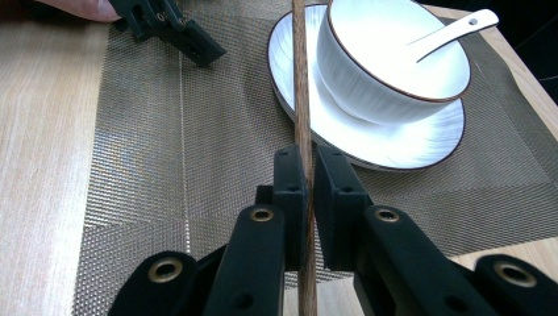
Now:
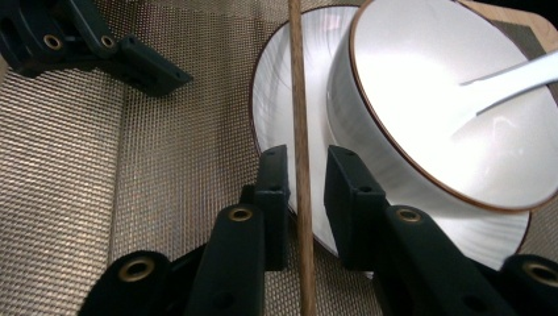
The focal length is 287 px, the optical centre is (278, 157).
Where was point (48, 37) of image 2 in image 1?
[158, 14]
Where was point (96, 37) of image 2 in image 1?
[177, 17]
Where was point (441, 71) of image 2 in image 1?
[392, 37]
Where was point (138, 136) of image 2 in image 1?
[192, 91]
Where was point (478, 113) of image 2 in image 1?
[418, 61]
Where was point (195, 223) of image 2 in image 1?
[235, 142]
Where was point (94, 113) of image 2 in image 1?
[161, 78]
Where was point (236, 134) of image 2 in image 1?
[256, 91]
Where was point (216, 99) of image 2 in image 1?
[240, 69]
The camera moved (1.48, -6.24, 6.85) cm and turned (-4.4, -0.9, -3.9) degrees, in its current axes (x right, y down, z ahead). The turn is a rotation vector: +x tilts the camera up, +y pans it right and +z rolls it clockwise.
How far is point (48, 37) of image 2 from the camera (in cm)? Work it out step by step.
In image 1: (158, 14)
Lens distortion: small
Without the rotation = (158, 14) rotated by (4.4, 0.9, 3.9) degrees = (169, -22)
Shift in x = 169 − 48 = 121 px
Pixels from centre = 169 − 278 = -109 px
Depth = (focal length × move right − pixels from centre × move ahead) ÷ shift = (287 × 1.48 − (-109) × 6.85) ÷ 121 = (424.76 − (-746.65)) ÷ 121 = 1171.41 ÷ 121 = 9.7 cm
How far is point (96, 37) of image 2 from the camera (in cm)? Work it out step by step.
In image 1: (177, 17)
Lens distortion: small
Without the rotation = (177, 17) rotated by (4.4, 0.9, 3.9) degrees = (189, -17)
Shift in x = 189 − 96 = 93 px
Pixels from centre = 189 − 278 = -89 px
Depth = (focal length × move right − pixels from centre × move ahead) ÷ shift = (287 × 1.48 − (-89) × 6.85) ÷ 93 = (424.76 − (-609.65)) ÷ 93 = 1034.41 ÷ 93 = 11.1 cm
